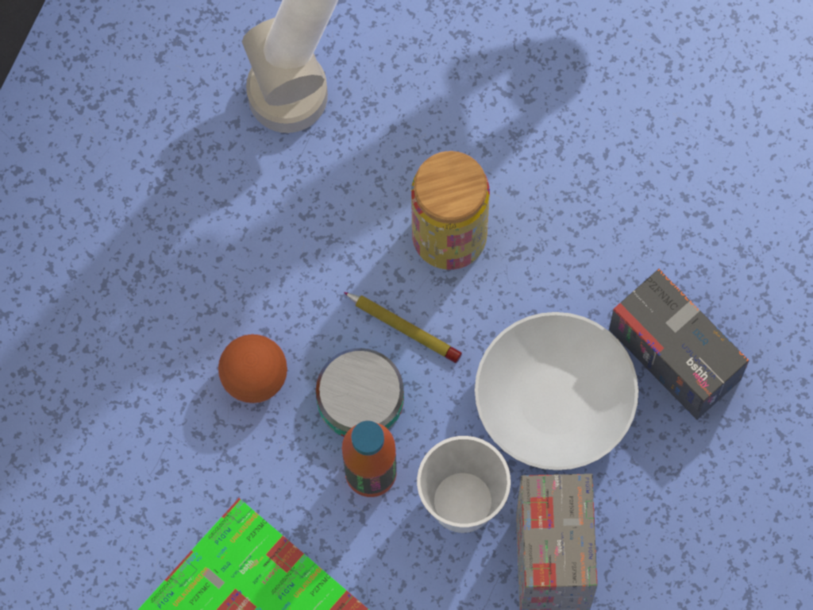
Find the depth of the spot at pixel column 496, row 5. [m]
From the lens, the spot at pixel column 496, row 5 is about 2.82 m away.
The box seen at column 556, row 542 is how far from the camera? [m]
The box seen at column 556, row 542 lies at roughly 2.49 m from the camera.
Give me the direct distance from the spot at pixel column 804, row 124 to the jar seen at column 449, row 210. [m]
As the crow flies, the spot at pixel column 804, row 124 to the jar seen at column 449, row 210 is 0.41 m.
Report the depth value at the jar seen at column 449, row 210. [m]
From the lens, the jar seen at column 449, row 210 is about 2.59 m away.
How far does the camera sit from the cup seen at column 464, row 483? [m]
The camera depth at the cup seen at column 464, row 483 is 2.67 m.
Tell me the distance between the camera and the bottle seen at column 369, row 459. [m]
Seen from the camera, the bottle seen at column 369, row 459 lies at a depth of 2.56 m.
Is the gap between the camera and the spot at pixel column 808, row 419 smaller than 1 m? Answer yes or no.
no
